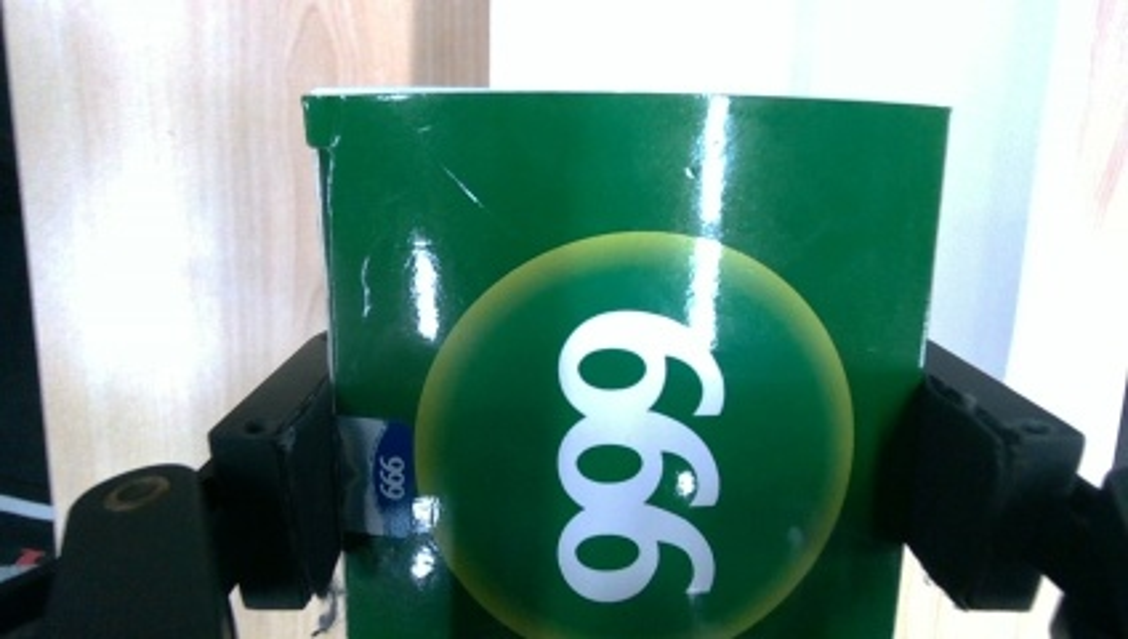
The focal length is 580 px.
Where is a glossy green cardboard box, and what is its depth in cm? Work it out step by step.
Position in the image: (631, 264)
Endpoints: (333, 364), (919, 364)
Span in pixels = 919 - 333 = 586 px
Actual span ≈ 7.7 cm
Distance from the camera = focal length × actual span / span in pixels = 580 × 7.7 / 586 = 7.6 cm
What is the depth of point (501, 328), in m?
0.072
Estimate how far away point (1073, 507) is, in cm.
6.4
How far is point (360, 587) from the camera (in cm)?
8.0
